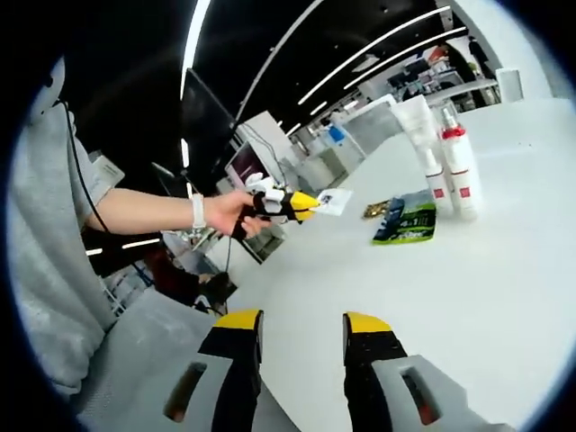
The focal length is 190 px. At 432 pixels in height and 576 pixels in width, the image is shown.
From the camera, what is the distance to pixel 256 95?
3307 mm

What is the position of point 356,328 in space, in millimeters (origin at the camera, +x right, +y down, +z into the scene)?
(29, 53, 85)

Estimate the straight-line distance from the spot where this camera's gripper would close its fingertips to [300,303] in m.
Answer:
0.195

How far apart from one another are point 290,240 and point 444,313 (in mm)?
486

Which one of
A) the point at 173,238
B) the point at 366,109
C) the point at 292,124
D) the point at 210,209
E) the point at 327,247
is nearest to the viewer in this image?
the point at 210,209

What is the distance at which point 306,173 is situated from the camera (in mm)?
3697

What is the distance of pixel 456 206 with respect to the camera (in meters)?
0.204

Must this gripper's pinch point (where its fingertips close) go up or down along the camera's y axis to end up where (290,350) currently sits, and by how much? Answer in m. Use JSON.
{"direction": "down", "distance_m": 0.121}

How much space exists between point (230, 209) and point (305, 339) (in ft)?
0.861

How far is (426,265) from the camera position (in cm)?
20.3

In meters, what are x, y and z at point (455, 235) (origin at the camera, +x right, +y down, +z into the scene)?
(0.214, 0.013, 0.197)

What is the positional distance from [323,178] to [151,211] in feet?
11.726

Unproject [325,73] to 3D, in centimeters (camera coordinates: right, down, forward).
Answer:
(65.5, -396.8, 376.3)

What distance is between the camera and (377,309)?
20.3 cm

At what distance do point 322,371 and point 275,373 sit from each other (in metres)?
0.074

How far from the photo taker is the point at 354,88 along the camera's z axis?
15.968 ft

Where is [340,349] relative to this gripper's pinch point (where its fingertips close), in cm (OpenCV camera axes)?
(3.6, 9.0, 5.8)

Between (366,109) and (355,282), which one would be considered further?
(366,109)

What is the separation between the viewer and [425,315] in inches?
6.00

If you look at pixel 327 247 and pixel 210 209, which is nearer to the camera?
pixel 210 209

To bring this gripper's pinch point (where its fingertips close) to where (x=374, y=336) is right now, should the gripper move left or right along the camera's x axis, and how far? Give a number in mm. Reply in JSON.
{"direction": "right", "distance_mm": 25}

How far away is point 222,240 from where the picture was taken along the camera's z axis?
1620mm

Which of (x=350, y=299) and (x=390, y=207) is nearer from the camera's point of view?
(x=350, y=299)

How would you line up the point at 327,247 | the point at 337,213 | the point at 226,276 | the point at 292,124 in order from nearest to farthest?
the point at 337,213 → the point at 327,247 → the point at 226,276 → the point at 292,124

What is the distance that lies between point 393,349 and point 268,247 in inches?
102.36

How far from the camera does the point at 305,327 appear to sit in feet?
0.826

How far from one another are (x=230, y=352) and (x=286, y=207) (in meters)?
0.282
